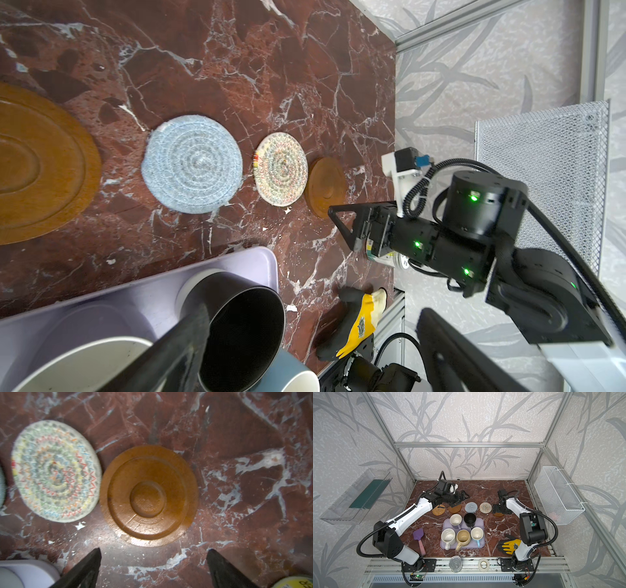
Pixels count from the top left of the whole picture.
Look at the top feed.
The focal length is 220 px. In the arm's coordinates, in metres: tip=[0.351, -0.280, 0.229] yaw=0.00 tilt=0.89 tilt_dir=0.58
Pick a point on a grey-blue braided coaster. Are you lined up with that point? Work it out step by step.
Grey-blue braided coaster: pixel (193, 164)
Going straight down, the gripper lands at: (167, 241)
Error right in the image ≈ 0.025 m
Error up in the image ≈ 0.080 m
Image right, in the arm's axes = (cos(yaw), sin(yaw)) = (cos(0.00), sin(0.00)) = (1.000, 0.000)
Image up, in the arm's axes = (-sin(yaw), cos(yaw)) = (0.000, 1.000)
Move = error right × image right + error up × image up = 0.025 × (1.000, 0.000) + 0.080 × (0.000, 1.000) = (0.025, 0.080) m
New position = tip + move = (0.351, -0.280) + (0.025, 0.080) = (0.376, -0.200) m
Length of the move = √(0.025² + 0.080²) = 0.084 m
Lined up (within 0.02 m)? 0.084 ≥ 0.02, so no
